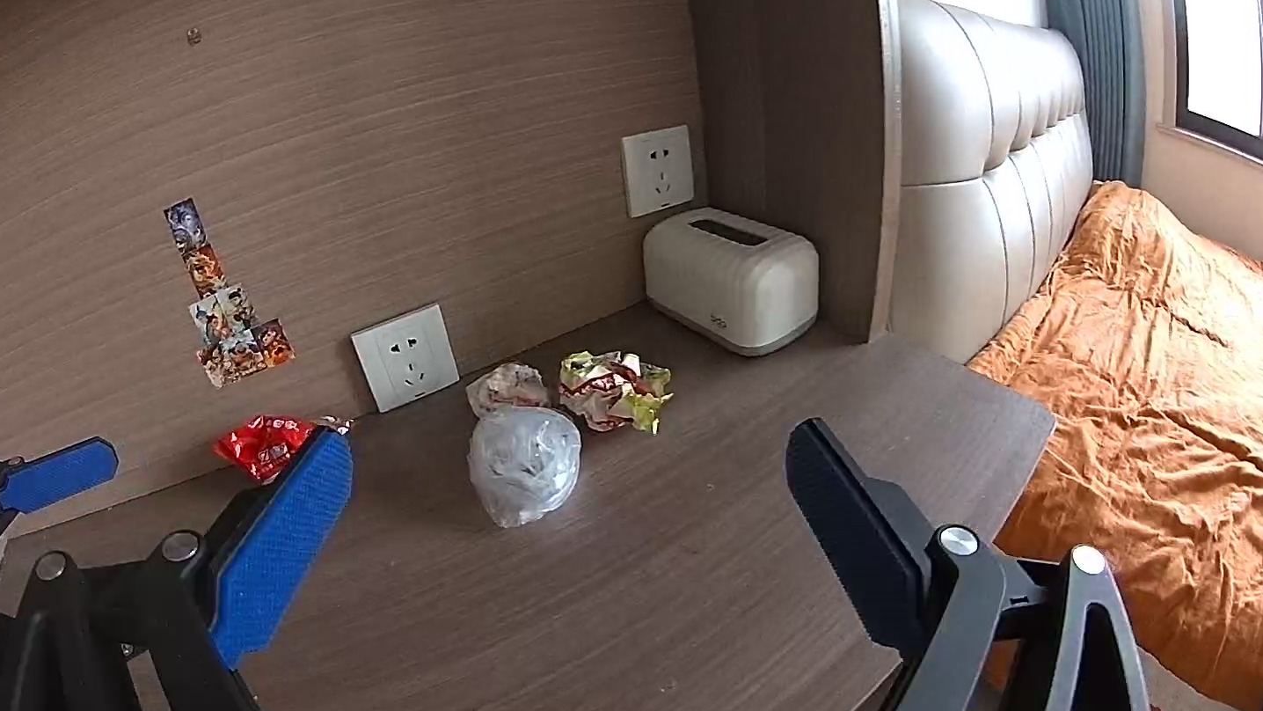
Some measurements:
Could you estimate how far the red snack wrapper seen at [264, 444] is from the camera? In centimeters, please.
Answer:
Around 36.5 cm
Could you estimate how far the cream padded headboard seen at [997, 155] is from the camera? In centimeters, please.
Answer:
Around 66.3 cm
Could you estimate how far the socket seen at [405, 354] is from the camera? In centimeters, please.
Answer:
Around 47.3 cm
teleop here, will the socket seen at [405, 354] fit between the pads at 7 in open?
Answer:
Yes
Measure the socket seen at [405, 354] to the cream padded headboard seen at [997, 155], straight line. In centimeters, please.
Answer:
Around 92.1 cm
